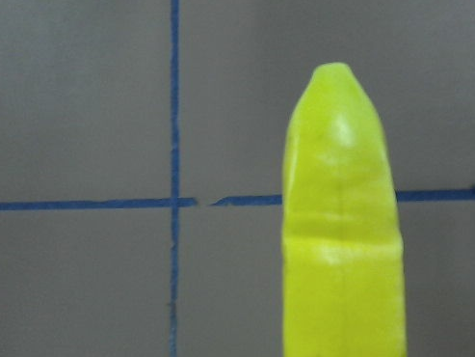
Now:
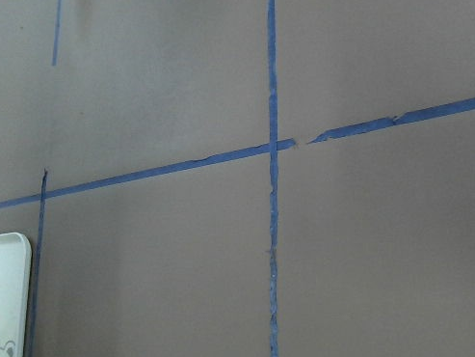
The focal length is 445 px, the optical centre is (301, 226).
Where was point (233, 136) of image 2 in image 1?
[134, 184]
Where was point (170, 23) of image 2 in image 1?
[62, 42]
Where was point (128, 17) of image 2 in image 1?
[12, 23]
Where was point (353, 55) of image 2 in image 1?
[255, 126]
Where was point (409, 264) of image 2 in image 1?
hidden
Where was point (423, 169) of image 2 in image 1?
hidden
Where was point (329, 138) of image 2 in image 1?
[229, 204]
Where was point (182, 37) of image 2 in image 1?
[77, 62]
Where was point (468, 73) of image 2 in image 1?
hidden
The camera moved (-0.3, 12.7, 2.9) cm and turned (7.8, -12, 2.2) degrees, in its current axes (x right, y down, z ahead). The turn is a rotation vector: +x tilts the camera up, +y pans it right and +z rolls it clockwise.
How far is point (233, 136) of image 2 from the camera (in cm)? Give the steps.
Match in image 1: (134, 184)
Lens distortion: small
Without the rotation = (134, 184) rotated by (-7.8, 12, -2.2) degrees = (234, 250)
Parallax in y = 250 - 136 = 114 px
Pixels from centre = 250 - 226 = 24 px
Depth = (focal length · move down - pixels from centre · move ahead) / parallax = (445 · 12.7 - 24 · 2.9) / 114 = (5651.5 - 69.6) / 114 = 5581.9 / 114 = 49.0 cm
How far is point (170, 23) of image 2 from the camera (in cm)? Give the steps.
Match in image 1: (62, 42)
Lens distortion: small
Without the rotation = (62, 42) rotated by (-7.8, 12, -2.2) degrees = (174, 128)
Parallax in y = 128 - 23 = 105 px
Pixels from centre = 128 - 226 = -98 px
Depth = (focal length · move down - pixels from centre · move ahead) / parallax = (445 · 12.7 - (-98) · 2.9) / 105 = (5651.5 - (-284.2)) / 105 = 5935.7 / 105 = 56.5 cm
